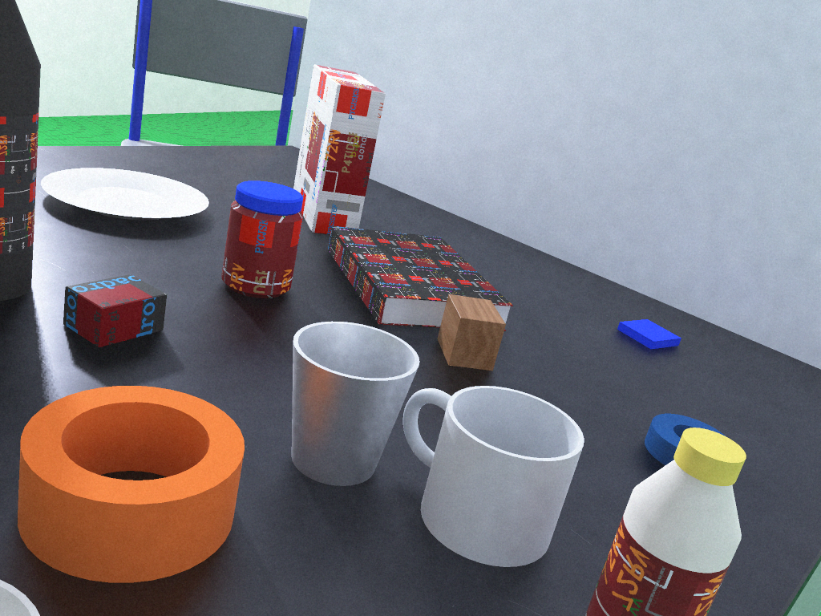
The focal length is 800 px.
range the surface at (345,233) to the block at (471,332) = 26.6 cm
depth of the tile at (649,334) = 87.9 cm
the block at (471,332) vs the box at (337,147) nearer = the block
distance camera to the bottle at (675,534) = 37.3 cm
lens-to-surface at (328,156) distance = 95.2 cm
